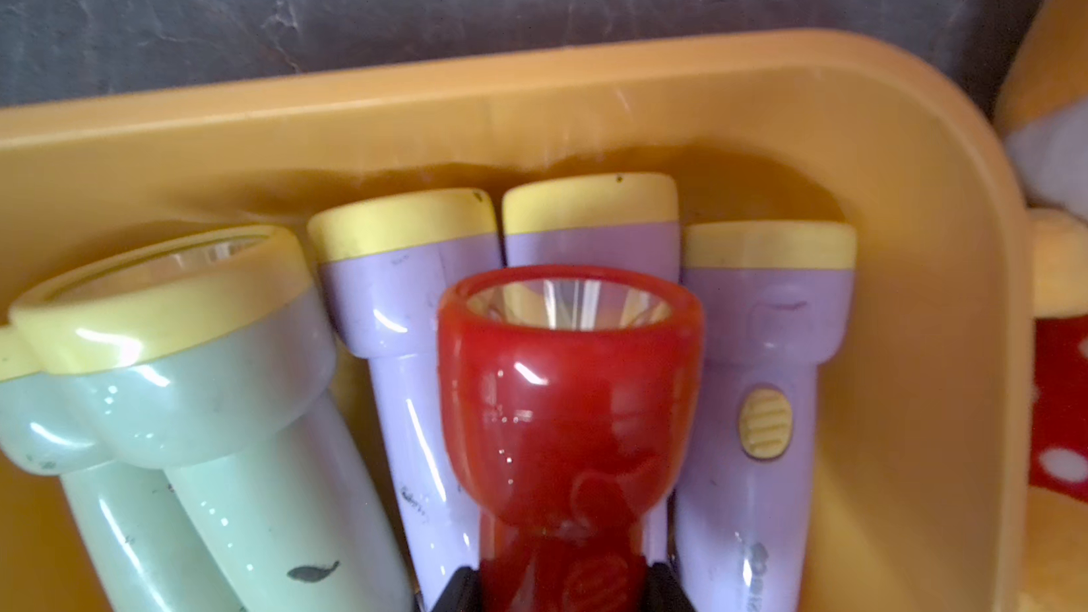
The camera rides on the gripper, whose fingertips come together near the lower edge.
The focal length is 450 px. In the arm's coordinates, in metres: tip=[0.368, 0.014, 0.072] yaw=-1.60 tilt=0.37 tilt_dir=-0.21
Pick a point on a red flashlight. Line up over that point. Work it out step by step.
Red flashlight: pixel (568, 346)
Going straight down, the gripper lands at: (556, 596)
Error right in the image ≈ -0.001 m
Error up in the image ≈ 0.052 m
Image right, in the arm's axes = (cos(yaw), sin(yaw)) = (cos(-1.60), sin(-1.60)) = (-0.029, -1.000)
Image up, in the arm's axes = (-sin(yaw), cos(yaw)) = (1.000, -0.029)
Move = error right × image right + error up × image up = -0.001 × (-0.029, -1.000) + 0.052 × (1.000, -0.029) = (0.052, -0.001) m
Target = tip + move = (0.368, 0.014) + (0.052, -0.001) = (0.420, 0.013) m
Length of the move = √(0.052² + (-0.001)²) = 0.052 m
Lined up already (within 0.02 m)? 0.052 ≥ 0.02, so no
